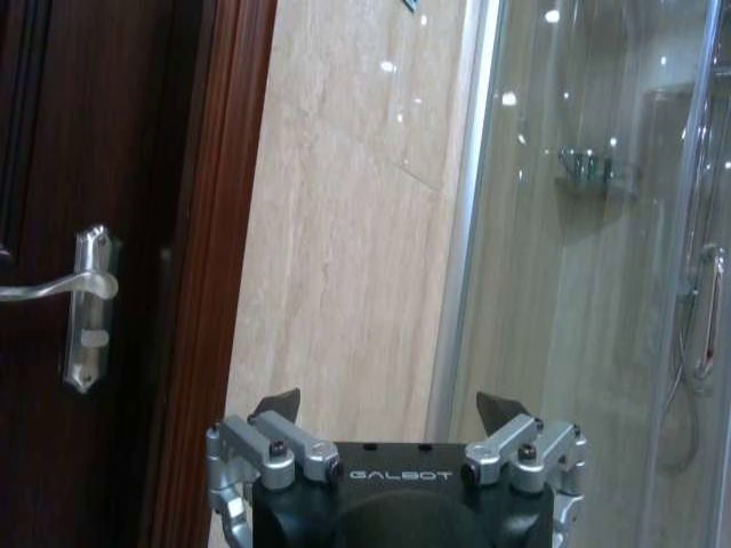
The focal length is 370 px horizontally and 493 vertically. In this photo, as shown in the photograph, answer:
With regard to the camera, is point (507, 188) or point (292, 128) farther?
point (507, 188)

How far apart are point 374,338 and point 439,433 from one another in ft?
0.839

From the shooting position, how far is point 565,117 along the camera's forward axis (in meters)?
0.719

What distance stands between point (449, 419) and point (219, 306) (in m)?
0.530

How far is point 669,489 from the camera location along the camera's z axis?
1.866ft

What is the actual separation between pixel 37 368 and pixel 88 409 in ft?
0.200

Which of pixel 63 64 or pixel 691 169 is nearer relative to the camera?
pixel 63 64

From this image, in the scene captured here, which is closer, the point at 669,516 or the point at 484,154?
the point at 669,516

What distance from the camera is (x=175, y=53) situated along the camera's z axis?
1.438ft

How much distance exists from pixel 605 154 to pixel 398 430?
0.544 meters

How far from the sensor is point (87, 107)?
0.407 meters

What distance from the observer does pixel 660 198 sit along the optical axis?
1.999 ft

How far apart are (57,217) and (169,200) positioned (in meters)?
0.111

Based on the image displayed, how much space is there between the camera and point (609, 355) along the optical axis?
24.77 inches

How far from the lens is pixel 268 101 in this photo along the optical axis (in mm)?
467

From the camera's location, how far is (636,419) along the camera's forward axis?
59.6 centimetres

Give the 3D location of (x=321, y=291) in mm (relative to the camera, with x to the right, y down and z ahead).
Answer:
(-76, 14, 556)

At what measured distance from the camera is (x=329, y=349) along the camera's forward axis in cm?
57.7

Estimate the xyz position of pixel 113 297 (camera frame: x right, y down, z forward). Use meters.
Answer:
(-0.298, 0.016, 0.423)

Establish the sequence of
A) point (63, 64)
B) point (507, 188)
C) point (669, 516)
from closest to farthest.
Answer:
point (63, 64), point (669, 516), point (507, 188)

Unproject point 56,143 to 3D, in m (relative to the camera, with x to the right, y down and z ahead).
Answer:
(-0.337, -0.109, 0.392)

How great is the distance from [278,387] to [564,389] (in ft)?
1.641

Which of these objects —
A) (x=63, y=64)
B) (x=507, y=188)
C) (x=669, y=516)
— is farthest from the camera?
(x=507, y=188)
